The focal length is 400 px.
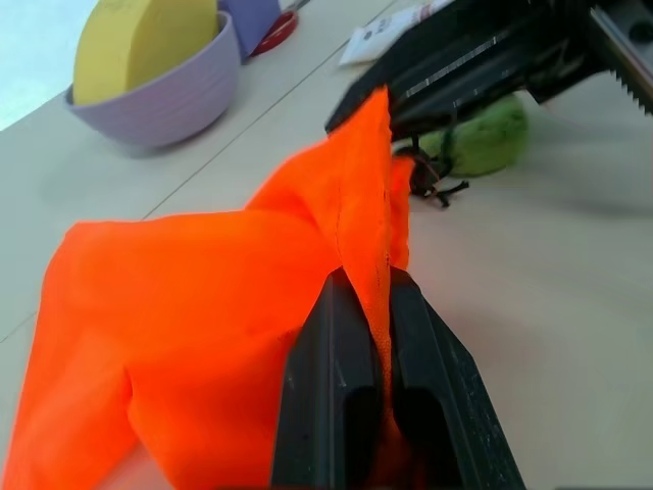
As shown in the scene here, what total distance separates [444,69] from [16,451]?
0.620 feet

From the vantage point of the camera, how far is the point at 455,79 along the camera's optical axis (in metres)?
0.121

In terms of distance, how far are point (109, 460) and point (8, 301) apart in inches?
7.14

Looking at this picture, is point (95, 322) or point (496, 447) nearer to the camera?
point (496, 447)

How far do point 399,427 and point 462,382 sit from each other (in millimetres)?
13

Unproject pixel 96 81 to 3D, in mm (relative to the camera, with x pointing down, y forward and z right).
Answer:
(-116, 279, -162)

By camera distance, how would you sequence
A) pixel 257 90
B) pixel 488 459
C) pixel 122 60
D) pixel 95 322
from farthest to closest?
1. pixel 257 90
2. pixel 122 60
3. pixel 95 322
4. pixel 488 459

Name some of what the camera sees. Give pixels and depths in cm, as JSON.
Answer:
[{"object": "green charm", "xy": [491, 139], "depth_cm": 17.8}]

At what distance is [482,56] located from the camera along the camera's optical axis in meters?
0.119

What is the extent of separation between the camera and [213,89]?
0.288 m

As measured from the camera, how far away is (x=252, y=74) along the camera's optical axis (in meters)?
0.362

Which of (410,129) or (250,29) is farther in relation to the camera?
(250,29)

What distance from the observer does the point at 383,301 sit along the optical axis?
0.072 m

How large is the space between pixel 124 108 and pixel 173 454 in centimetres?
23.2

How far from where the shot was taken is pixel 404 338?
0.067 m

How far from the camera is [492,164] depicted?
182 mm

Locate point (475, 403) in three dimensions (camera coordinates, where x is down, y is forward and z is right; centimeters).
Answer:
(2.4, 6.0, 2.3)

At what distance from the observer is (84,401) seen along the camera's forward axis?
13.3cm
